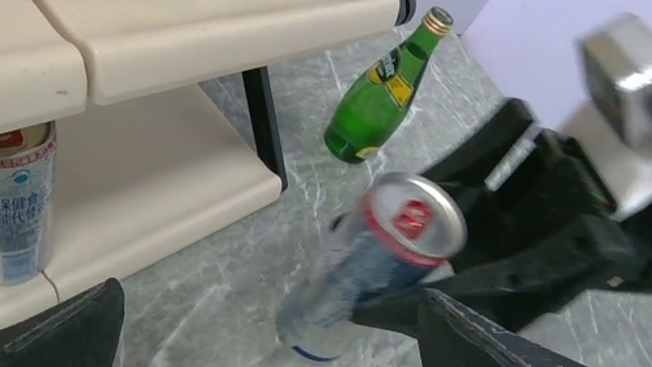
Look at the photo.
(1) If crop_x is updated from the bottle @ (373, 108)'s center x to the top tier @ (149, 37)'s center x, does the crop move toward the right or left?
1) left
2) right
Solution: 1
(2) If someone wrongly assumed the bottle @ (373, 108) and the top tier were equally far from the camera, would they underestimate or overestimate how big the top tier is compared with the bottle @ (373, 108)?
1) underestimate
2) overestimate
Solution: 2
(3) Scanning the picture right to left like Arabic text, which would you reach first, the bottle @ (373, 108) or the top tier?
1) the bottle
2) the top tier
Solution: 1
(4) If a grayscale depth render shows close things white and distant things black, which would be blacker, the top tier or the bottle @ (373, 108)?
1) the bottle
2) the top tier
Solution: 1
